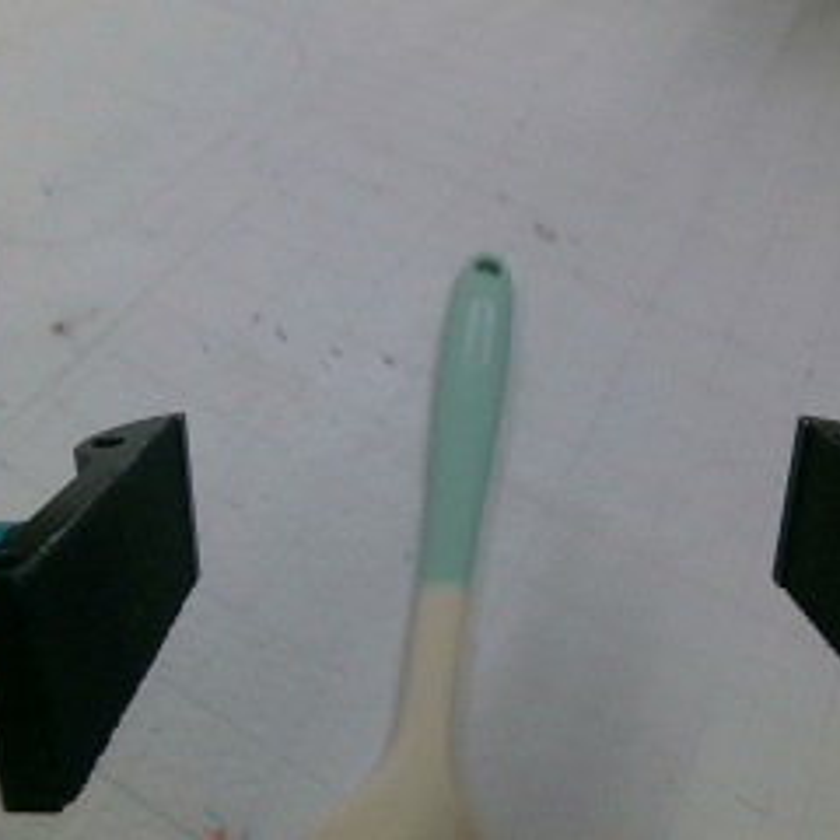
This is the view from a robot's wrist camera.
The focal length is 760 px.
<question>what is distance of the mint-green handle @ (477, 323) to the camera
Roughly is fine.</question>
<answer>about 22 centimeters</answer>
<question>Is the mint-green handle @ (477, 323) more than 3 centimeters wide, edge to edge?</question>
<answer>no</answer>
